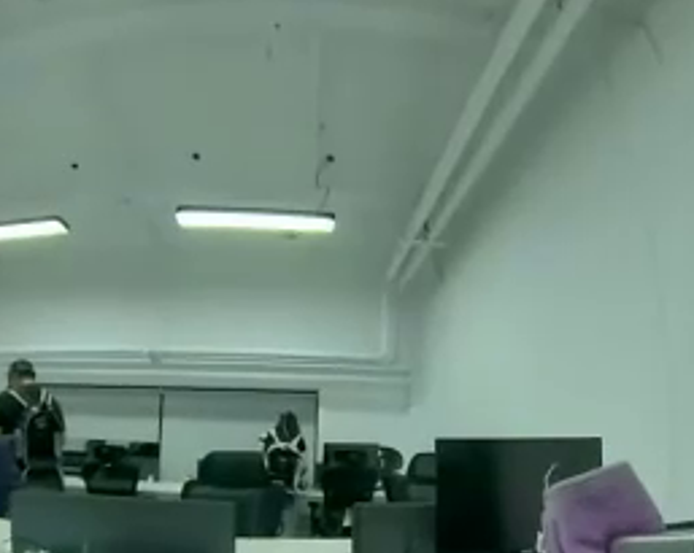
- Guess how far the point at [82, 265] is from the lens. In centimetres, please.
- That's 429.1 cm.
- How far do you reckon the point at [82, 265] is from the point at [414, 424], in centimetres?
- Close to 414.2 cm.
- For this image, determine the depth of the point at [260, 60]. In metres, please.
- The point at [260, 60] sits about 2.596 m away.
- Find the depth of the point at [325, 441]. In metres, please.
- The camera is 3.992 m from the point at [325, 441].
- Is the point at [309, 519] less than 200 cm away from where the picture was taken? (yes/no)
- No
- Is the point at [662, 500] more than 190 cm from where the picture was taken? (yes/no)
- No
